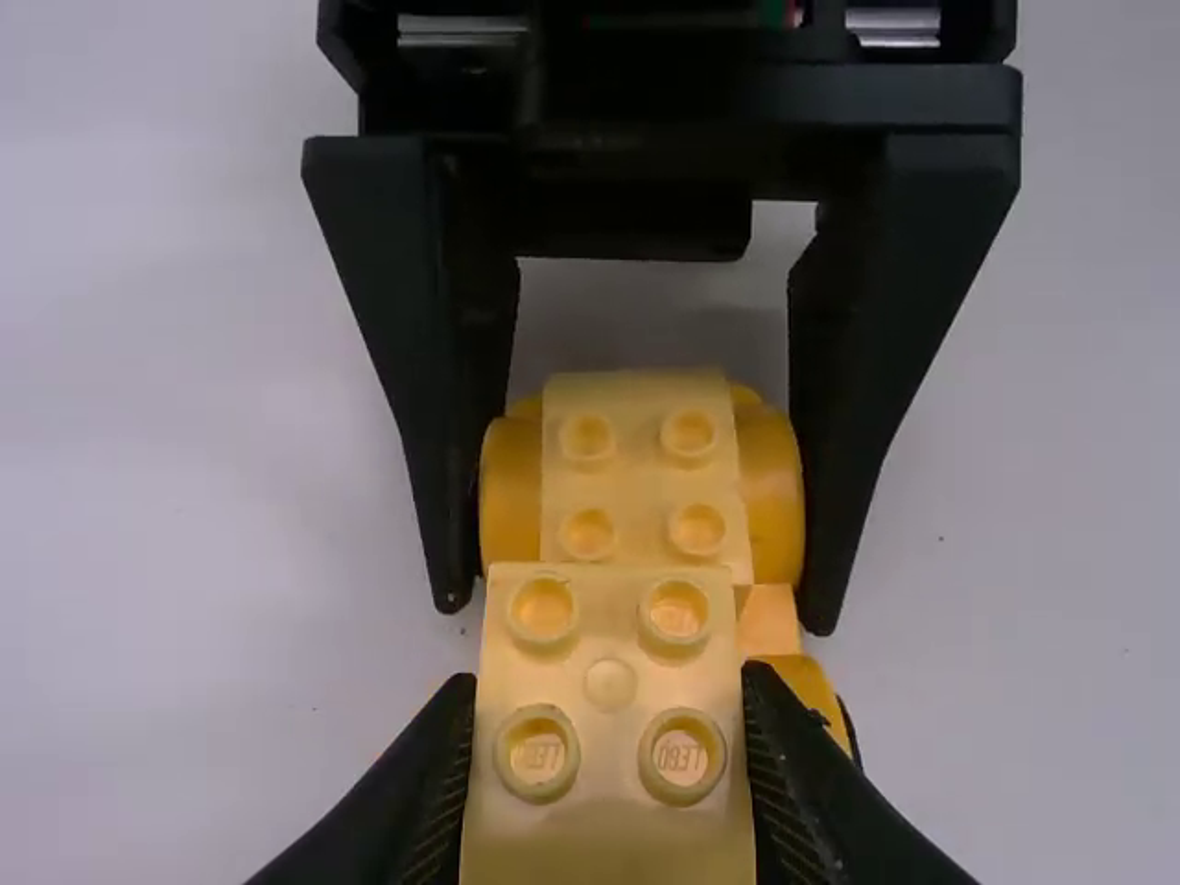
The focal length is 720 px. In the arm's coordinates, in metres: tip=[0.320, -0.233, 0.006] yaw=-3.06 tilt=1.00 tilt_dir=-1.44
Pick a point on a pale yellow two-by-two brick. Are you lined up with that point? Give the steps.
Pale yellow two-by-two brick: pixel (609, 666)
Spot straight below the gripper: (609, 710)
Error right in the image ~ 0.000 m
Error up in the image ~ 0.004 m
Image right, in the arm's axes = (cos(yaw), sin(yaw)) = (cos(-3.06), sin(-3.06)) = (-0.997, -0.082)
Image up, in the arm's axes = (-sin(yaw), cos(yaw)) = (0.082, -0.997)
Move = error right * image right + error up * image up = 0.000 * (-0.997, -0.082) + 0.004 * (0.082, -0.997) = (0.000, -0.004) m
Target = tip + move = (0.320, -0.233) + (0.000, -0.004) = (0.320, -0.237) m
Length of the move = sqrt(0.000**2 + (-0.004)**2) = 0.004 m
Lined up (within 0.02 m)? 0.004 < 0.02, so yes
